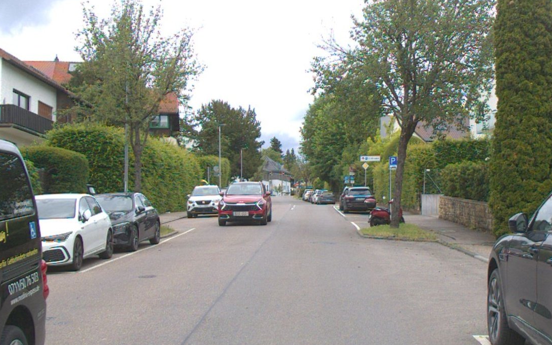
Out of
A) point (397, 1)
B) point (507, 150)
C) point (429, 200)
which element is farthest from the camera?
point (429, 200)

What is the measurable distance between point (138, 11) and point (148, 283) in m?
15.3

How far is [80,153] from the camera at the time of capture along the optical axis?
31.1 metres

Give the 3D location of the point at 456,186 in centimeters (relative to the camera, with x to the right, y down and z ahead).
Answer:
(739, 54, 3301)

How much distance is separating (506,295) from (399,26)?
18.2 m

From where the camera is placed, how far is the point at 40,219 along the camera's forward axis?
19.8 ft

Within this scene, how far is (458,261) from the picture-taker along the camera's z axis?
17.3 metres

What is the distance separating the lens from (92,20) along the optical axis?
26.4 m

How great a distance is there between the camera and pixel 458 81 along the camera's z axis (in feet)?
83.4

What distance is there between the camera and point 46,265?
6.10 meters

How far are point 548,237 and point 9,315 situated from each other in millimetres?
3934

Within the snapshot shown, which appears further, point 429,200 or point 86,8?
point 429,200

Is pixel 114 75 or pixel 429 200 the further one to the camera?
pixel 429 200

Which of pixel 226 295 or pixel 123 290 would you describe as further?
pixel 123 290

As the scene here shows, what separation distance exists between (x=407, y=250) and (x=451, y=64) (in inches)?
267

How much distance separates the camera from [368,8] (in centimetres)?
2753

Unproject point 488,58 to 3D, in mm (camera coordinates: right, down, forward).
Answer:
(6470, -3304, 24496)

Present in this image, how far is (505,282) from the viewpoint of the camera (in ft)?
25.3

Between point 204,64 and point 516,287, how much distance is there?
21.6 meters

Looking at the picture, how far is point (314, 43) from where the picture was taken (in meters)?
27.9

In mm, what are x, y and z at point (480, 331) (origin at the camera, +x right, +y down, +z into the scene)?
(2249, 1664, 8839)

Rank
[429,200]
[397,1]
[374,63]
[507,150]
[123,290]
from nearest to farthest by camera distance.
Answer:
1. [123,290]
2. [507,150]
3. [397,1]
4. [374,63]
5. [429,200]

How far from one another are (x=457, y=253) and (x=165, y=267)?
24.3 feet
